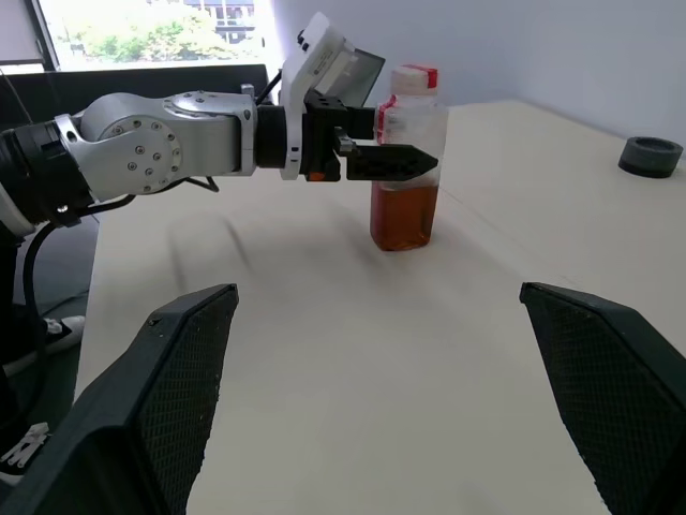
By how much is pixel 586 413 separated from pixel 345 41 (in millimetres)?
295

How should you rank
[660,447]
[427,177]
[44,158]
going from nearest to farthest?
1. [660,447]
2. [44,158]
3. [427,177]

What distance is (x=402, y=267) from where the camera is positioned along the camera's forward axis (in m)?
0.383

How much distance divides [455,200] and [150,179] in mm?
335

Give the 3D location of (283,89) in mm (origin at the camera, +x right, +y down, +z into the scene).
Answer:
(-39, -128, 315)

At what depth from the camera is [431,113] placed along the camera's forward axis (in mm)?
335

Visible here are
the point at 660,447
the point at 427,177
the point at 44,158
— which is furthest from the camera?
the point at 427,177

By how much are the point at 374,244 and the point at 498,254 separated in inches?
4.69

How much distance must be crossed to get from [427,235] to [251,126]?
0.192 m

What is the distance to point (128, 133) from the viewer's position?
27.5 centimetres

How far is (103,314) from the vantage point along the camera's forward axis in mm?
333

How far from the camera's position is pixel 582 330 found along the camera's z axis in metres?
0.079

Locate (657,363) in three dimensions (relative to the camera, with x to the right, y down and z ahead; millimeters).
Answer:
(50, 16, 65)

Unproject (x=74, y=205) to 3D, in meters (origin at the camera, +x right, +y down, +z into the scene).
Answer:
(-0.180, -0.038, 0.290)

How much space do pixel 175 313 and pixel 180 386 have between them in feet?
0.047

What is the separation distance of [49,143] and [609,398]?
320 millimetres

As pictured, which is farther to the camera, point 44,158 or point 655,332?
point 44,158

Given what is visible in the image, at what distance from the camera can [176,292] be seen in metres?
0.356

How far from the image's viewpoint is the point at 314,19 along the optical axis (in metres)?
0.299

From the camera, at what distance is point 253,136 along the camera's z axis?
0.320 meters

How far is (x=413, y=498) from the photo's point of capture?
0.699 feet

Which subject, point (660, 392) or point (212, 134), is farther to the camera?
point (212, 134)

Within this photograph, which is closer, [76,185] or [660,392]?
[660,392]
